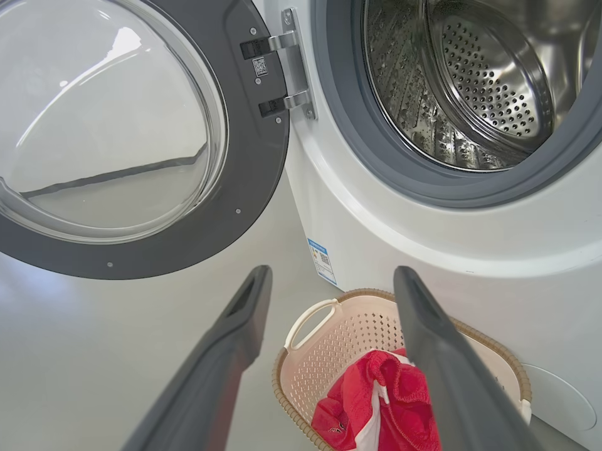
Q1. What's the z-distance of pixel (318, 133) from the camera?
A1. ~17.6 inches

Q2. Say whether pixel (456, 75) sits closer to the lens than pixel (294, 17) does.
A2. Nope

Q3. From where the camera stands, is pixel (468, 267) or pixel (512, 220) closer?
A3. Pixel (512, 220)

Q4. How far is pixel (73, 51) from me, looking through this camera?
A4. ~12.2 inches

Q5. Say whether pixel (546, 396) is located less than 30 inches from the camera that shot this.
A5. Yep

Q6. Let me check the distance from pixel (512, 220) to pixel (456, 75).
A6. ~13.9 inches

